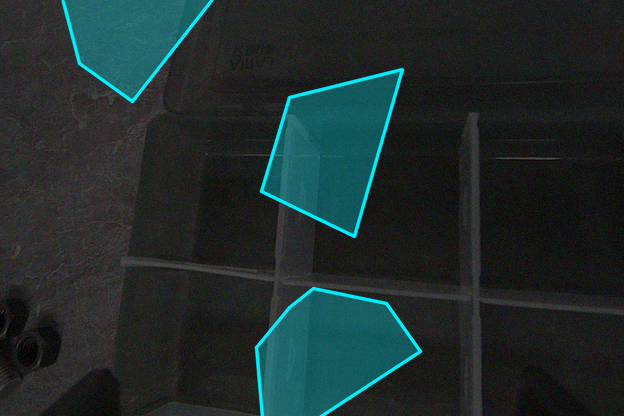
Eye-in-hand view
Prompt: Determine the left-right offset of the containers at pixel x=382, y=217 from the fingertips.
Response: Right 1.4 inches.

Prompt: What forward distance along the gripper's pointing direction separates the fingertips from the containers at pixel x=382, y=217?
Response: 4.6 inches.

